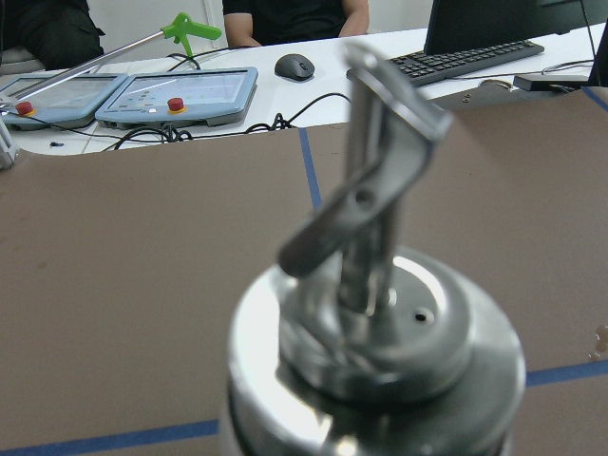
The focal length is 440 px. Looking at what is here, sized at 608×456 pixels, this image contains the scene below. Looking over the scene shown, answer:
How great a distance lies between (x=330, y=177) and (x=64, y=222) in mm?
294

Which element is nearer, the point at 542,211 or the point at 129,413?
the point at 129,413

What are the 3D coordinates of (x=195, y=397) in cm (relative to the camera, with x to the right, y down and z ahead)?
(-7.6, 11.9, 30.4)

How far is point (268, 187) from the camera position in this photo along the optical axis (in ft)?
1.624

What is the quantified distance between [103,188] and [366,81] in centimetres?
47.2

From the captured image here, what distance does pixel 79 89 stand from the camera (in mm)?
963

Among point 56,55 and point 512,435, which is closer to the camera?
point 512,435

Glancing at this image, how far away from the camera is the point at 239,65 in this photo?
108.5cm

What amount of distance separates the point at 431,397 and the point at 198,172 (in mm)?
445

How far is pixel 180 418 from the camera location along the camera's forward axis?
0.963ft

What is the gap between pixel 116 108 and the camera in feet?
2.852

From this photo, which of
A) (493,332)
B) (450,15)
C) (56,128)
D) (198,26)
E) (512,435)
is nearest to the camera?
(493,332)

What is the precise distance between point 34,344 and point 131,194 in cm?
20.4

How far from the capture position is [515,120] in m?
0.574

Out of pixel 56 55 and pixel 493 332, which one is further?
pixel 56 55

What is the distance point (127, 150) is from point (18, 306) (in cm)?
26.5

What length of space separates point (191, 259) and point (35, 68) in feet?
4.076

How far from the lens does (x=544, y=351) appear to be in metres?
0.312

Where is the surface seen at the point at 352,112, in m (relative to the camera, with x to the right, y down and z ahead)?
(0.014, -0.033, 0.127)

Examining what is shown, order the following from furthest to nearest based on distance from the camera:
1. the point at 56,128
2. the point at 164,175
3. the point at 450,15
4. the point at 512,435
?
the point at 56,128 → the point at 450,15 → the point at 164,175 → the point at 512,435

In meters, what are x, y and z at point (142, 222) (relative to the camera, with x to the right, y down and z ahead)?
(-0.172, -0.004, 0.462)

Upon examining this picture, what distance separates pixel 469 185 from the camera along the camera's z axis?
1.545ft

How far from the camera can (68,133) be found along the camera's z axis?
0.864m
